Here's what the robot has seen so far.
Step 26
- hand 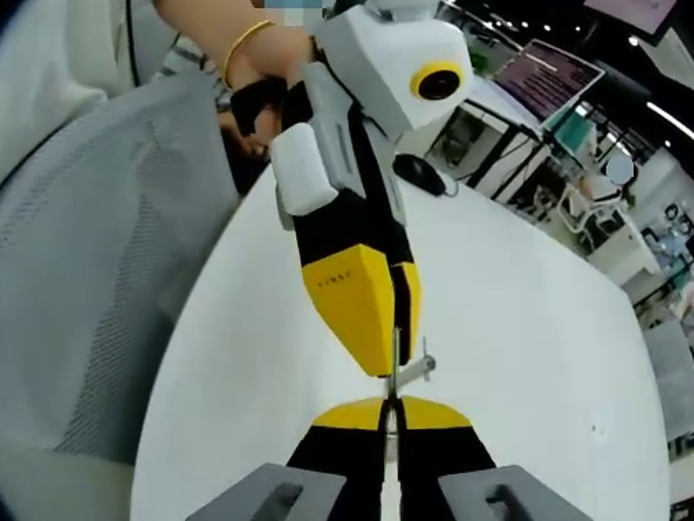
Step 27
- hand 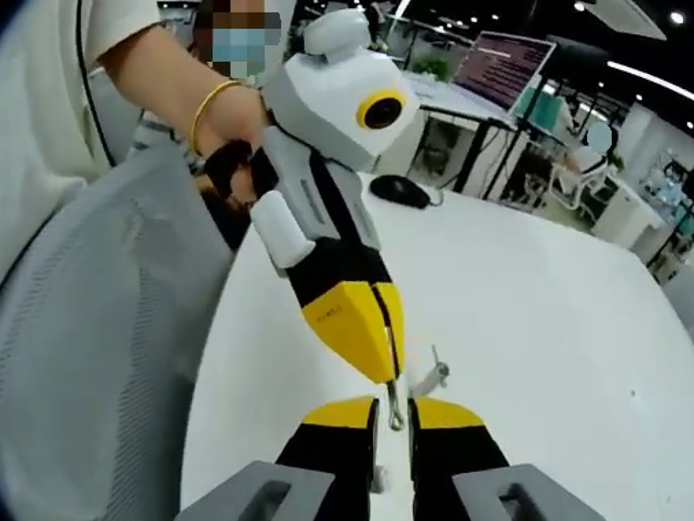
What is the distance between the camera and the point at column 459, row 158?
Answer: About 2.132 m.
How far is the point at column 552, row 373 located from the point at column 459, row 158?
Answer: About 2.194 m.
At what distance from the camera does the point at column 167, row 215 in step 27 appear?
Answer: About 0.249 m.
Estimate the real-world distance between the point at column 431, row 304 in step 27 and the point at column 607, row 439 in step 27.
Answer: About 0.311 m.
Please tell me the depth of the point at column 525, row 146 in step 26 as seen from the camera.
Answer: About 1.624 m.
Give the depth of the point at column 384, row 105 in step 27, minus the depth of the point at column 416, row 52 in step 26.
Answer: 0.033 m.
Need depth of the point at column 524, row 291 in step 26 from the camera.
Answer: About 0.416 m.
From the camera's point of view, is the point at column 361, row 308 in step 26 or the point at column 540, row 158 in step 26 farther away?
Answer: The point at column 540, row 158 in step 26.
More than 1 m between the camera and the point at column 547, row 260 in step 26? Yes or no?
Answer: No.
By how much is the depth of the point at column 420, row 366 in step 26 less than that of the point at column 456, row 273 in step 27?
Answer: 0.178 m.
